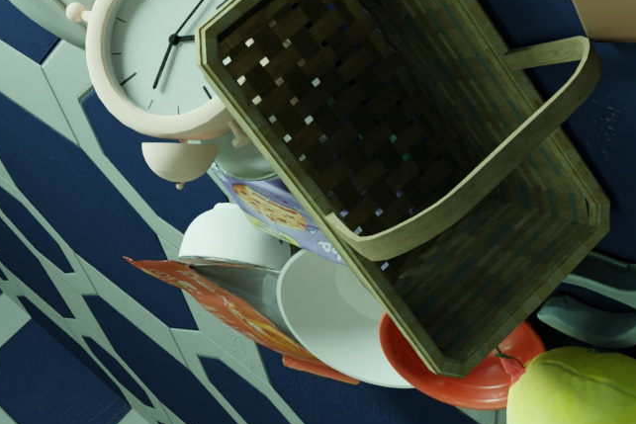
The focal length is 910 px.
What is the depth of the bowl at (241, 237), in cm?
92.1
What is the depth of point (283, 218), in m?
0.676
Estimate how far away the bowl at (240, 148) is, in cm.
66.1
